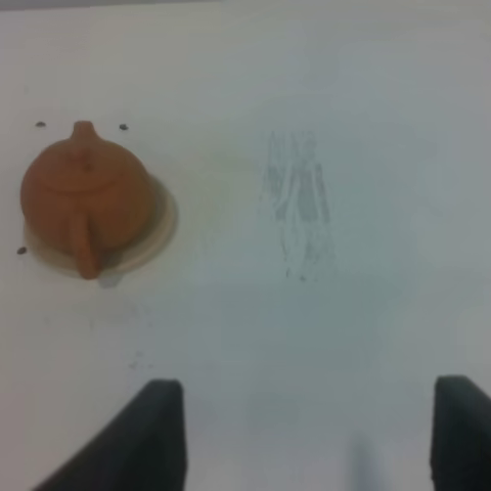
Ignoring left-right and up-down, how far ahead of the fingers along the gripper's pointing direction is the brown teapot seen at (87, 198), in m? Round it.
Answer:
Around 0.30m to go.
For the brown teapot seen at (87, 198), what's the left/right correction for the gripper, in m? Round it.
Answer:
Estimate: 0.13m left.
